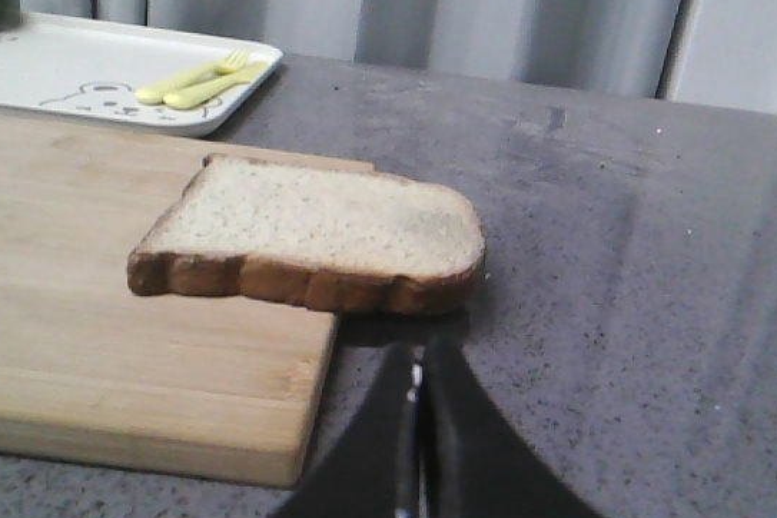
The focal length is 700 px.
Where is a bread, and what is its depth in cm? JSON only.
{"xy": [319, 239], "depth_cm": 29.0}
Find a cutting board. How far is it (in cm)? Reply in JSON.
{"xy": [86, 371], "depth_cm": 22.6}
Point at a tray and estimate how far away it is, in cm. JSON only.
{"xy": [57, 66], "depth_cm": 58.2}
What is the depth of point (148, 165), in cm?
38.3
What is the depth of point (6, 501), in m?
0.199
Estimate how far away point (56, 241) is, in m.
0.298
